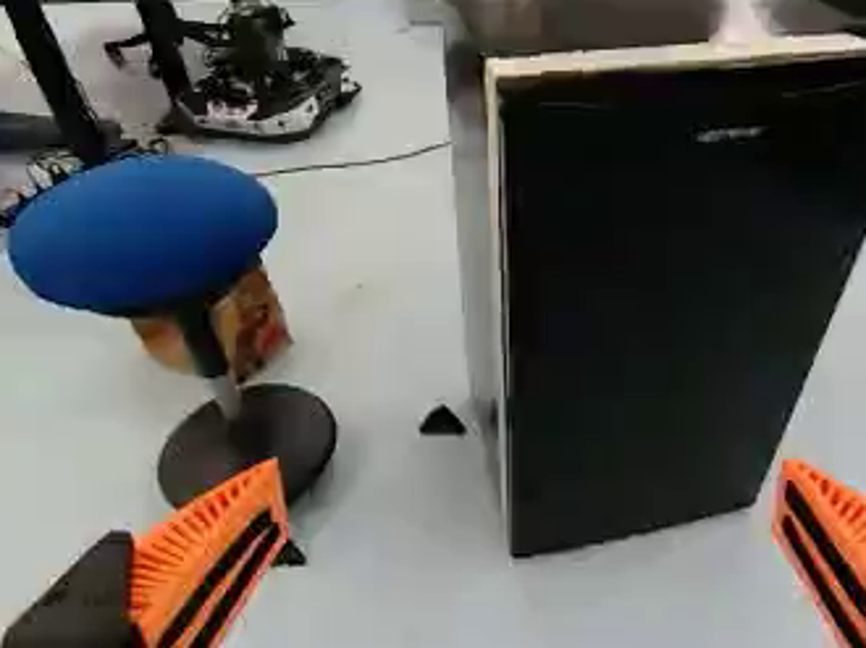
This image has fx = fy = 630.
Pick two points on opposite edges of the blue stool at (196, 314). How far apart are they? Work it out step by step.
Physical size ≈ 57.8 cm
Endpoints: (99, 168), (310, 485)
Apparent size = √((310 - 99)² + (485 - 168)²) = 381 px
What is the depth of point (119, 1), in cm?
384.1
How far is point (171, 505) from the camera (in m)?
1.048
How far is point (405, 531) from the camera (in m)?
1.087
